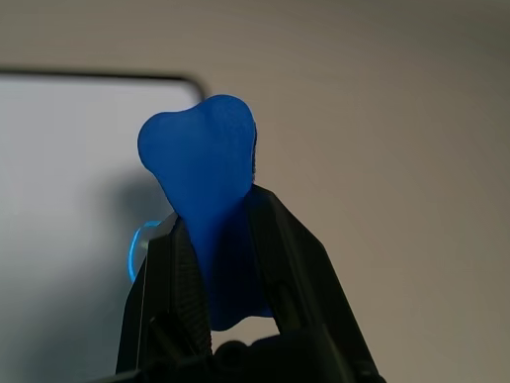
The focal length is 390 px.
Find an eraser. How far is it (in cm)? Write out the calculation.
Location: (211, 172)
Edges: (188, 110), (253, 314)
Size in the image = sqrt((253 - 188)**2 + (314 - 110)**2) = 214 px
True size ~ 7.6 cm
Depth = focal length * true size / size in the image = 390 * 7.6 / 214 = 13.9 cm
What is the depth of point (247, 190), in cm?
13.7
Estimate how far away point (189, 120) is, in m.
0.13
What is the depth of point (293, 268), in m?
0.09
